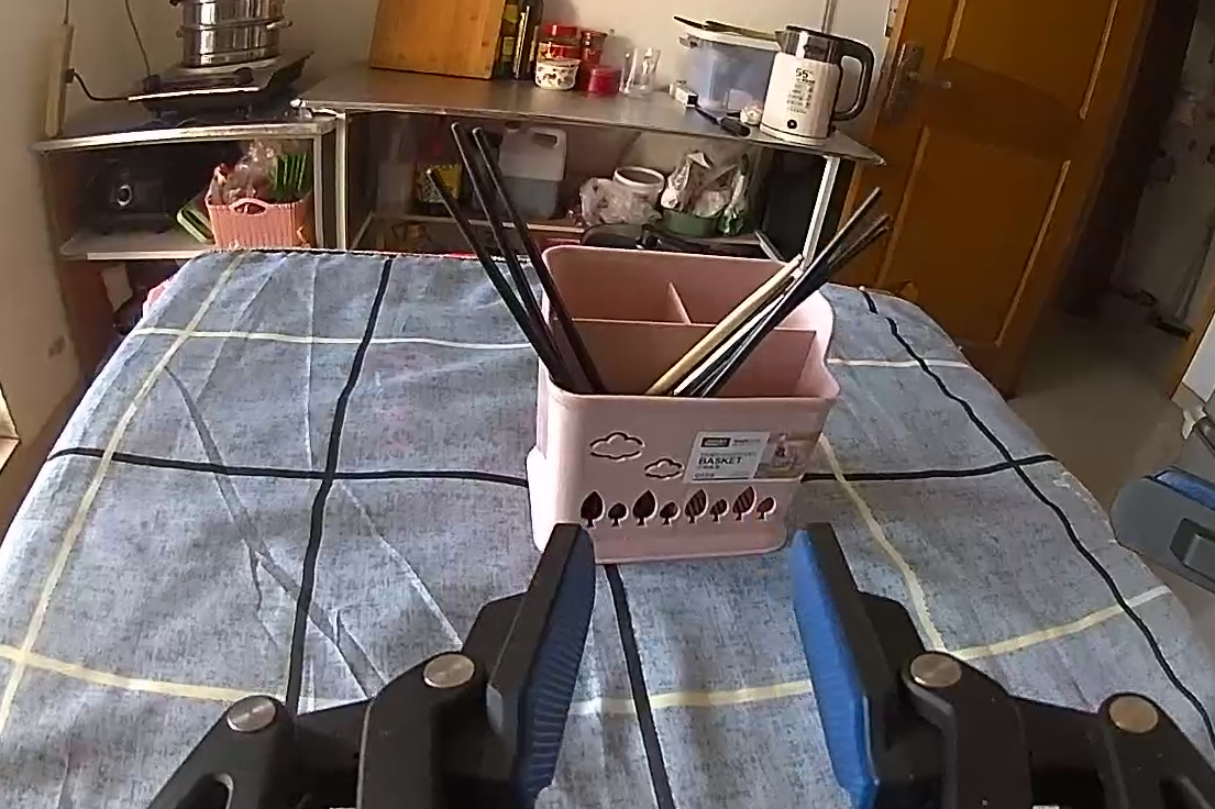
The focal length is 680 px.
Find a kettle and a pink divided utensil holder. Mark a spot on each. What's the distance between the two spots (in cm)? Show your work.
Kettle: pixel (806, 76), depth: about 127.1 cm
Pink divided utensil holder: pixel (665, 478), depth: about 34.2 cm
Gap in the image plane: about 68.7 cm
Depth gap = 127.1 - 34.2 = 92.9 cm
Straight-line distance = sqrt(gap in the image plane^2 + depth gap^2) = sqrt(68.7^2 + 92.9^2) = 115.5 cm
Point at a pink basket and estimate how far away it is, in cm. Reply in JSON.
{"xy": [239, 225], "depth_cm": 110.5}
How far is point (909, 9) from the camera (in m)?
1.32
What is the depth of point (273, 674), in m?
0.24
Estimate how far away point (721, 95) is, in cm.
148.2
